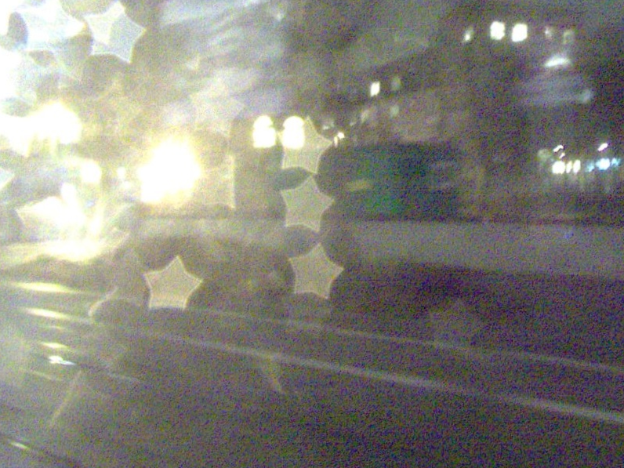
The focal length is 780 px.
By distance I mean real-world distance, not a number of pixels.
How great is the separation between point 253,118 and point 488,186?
7.20m

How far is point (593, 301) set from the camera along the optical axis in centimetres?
1087

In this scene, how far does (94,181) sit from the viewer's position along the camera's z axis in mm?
49201

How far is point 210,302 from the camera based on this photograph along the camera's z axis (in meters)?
12.3

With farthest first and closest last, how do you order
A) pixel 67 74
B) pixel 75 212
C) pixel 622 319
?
1. pixel 75 212
2. pixel 67 74
3. pixel 622 319

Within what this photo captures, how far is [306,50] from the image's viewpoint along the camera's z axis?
448 inches

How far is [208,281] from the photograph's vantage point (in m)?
12.8

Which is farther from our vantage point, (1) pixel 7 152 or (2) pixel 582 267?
(1) pixel 7 152

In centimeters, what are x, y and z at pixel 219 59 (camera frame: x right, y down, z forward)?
(-241, -441, 2028)

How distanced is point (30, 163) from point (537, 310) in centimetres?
4321

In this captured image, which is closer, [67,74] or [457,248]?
[457,248]

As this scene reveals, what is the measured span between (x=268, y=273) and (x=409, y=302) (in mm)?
2995

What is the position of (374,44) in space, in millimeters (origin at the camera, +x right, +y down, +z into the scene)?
(939, -2749, 11468)

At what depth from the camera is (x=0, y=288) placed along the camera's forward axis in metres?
15.2

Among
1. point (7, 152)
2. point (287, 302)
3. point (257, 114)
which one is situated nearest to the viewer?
point (287, 302)

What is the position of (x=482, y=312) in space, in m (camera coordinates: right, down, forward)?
(2.13, 0.94, 9.71)

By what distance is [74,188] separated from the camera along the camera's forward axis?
2034 inches

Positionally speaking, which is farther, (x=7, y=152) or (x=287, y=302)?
(x=7, y=152)

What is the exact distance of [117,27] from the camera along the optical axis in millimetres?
38863

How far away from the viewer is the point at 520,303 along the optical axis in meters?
9.23

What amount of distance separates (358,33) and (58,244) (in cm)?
1918

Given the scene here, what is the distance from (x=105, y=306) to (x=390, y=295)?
13.9 feet

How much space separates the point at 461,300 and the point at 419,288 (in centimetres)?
71
